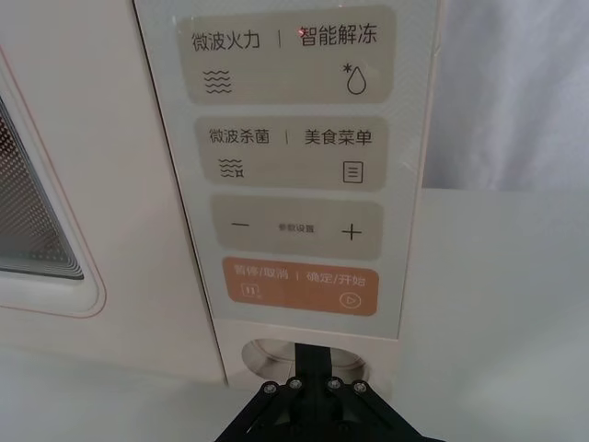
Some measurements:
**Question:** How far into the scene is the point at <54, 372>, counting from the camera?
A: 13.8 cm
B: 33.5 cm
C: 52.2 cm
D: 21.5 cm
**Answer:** D

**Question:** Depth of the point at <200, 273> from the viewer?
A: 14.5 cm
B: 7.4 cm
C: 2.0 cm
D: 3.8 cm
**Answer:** A

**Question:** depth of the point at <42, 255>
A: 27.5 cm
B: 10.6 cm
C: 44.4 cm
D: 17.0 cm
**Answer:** D

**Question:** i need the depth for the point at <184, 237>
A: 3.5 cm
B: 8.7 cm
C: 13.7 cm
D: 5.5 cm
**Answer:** C

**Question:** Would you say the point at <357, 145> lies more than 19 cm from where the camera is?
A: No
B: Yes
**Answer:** A

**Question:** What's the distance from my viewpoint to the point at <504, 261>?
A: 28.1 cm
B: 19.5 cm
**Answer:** A

